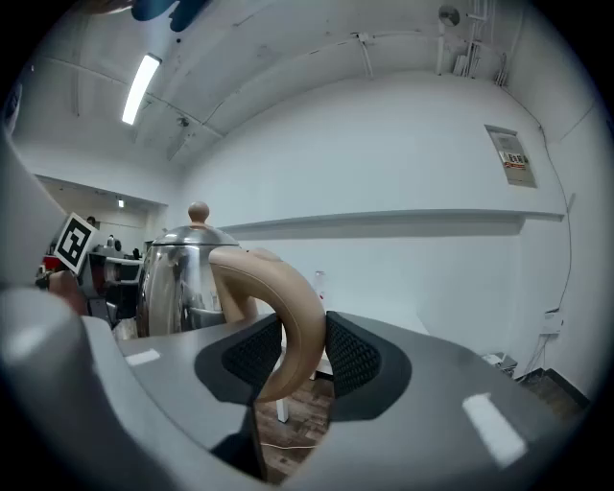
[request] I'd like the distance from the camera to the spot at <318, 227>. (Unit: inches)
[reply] It's 47.2 in away.
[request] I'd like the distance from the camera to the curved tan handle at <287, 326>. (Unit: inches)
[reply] It's 3.8 in away.
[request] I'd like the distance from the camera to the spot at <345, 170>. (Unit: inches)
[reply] It's 38.5 in away.
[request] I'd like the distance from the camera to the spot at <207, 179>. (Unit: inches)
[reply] It's 73.4 in away.
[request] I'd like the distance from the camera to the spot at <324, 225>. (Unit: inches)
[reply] It's 46.3 in away.
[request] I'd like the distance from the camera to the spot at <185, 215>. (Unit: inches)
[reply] It's 85.4 in away.
